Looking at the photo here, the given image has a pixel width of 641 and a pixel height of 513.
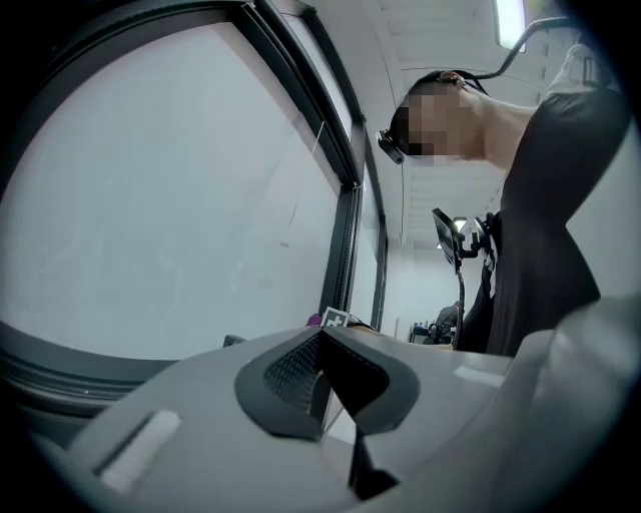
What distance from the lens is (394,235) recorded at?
9.295ft

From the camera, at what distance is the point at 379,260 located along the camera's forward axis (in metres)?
2.334

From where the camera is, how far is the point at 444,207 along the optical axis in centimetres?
194.6

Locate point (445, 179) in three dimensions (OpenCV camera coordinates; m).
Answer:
(1.603, -0.990, 1.512)

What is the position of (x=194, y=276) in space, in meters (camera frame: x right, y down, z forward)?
(-0.212, 0.033, 0.208)

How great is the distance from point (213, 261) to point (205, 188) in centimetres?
12.9

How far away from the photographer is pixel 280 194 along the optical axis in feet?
1.261

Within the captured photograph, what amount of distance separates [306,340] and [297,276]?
1.293 feet

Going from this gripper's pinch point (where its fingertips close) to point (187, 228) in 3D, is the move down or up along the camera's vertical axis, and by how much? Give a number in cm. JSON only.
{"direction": "up", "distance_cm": 9.7}

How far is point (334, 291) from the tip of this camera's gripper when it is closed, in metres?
0.542

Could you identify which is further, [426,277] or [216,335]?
[426,277]

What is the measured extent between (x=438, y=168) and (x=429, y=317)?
276.6cm

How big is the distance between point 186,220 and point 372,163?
176.5 centimetres

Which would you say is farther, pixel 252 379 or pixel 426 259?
pixel 426 259

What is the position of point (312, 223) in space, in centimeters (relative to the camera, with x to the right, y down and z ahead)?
(-3.1, -11.7, 54.0)

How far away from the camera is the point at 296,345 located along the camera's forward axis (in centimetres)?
8.0

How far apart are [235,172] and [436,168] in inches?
84.15

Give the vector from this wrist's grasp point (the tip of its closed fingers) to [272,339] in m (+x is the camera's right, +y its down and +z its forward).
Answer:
(-0.038, -0.001, -0.025)

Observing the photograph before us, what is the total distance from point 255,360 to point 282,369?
0.050 feet

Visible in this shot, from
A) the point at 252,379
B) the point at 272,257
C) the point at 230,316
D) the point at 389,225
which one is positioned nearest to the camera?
the point at 252,379

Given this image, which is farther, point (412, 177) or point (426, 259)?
point (426, 259)

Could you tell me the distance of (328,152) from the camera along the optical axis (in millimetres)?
543

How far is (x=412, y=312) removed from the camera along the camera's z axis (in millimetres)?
2731

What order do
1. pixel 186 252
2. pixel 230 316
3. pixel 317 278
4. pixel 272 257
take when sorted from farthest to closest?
pixel 317 278, pixel 272 257, pixel 230 316, pixel 186 252

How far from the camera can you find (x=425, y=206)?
205.5 centimetres

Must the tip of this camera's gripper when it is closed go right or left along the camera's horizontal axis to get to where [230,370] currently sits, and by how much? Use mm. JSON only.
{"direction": "left", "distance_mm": 49}

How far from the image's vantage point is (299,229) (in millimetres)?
474
